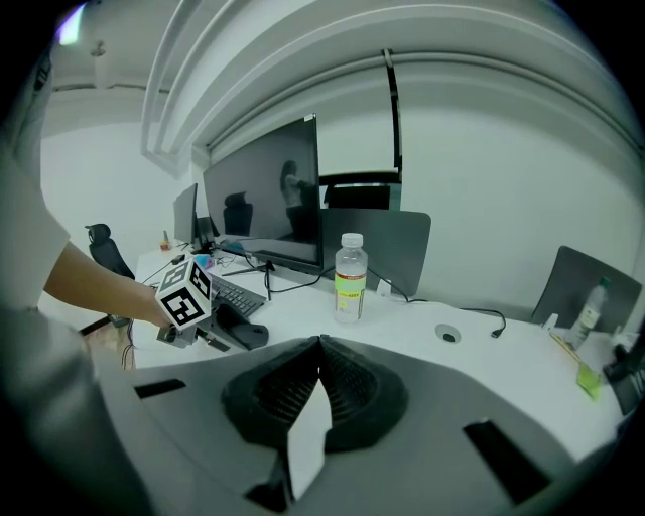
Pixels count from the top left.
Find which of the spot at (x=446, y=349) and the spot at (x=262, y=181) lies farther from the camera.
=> the spot at (x=262, y=181)
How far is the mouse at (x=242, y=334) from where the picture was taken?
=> 0.272 meters
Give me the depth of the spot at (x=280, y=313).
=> 0.383 meters
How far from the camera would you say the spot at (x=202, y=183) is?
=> 1.245 meters
